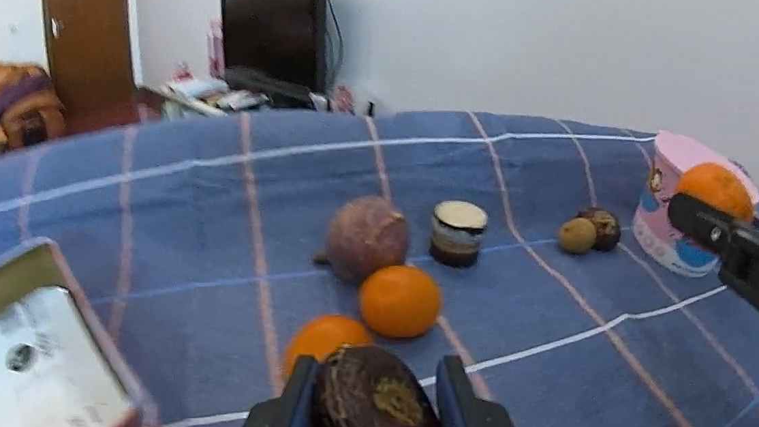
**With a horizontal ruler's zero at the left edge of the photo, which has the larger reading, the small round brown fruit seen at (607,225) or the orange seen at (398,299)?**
The small round brown fruit

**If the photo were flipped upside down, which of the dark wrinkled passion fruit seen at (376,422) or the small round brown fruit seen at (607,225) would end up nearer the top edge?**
The dark wrinkled passion fruit

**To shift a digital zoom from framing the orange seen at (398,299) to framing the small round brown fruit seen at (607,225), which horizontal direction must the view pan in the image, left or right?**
Right

